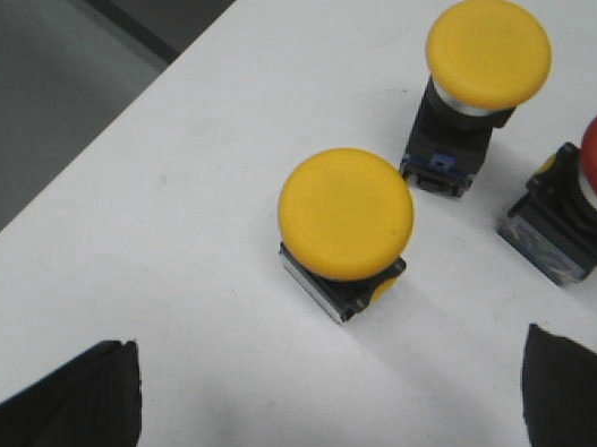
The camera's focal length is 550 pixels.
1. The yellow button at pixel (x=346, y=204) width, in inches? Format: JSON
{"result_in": 1.5}
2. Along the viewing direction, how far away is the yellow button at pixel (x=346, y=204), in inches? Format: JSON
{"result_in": 6.2}
